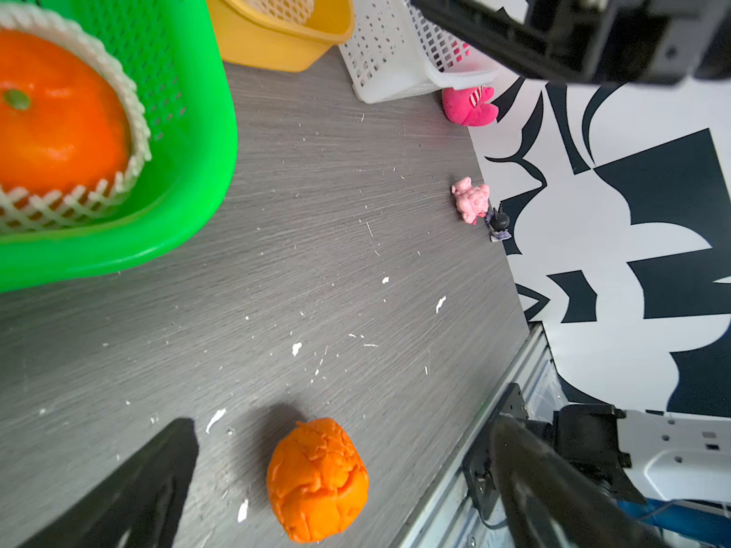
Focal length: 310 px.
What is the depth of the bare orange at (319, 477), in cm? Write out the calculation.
Physical size ≈ 6.1 cm
Endpoints: (270, 502), (360, 457)
Apparent size = √((360 − 270)² + (502 − 457)²) = 101 px
Depth = focal length × physical size ÷ apparent size = 310 × 6.1 ÷ 101 = 18.7 cm
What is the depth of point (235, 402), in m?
0.213
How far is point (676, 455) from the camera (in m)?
0.288
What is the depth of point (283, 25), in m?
0.230
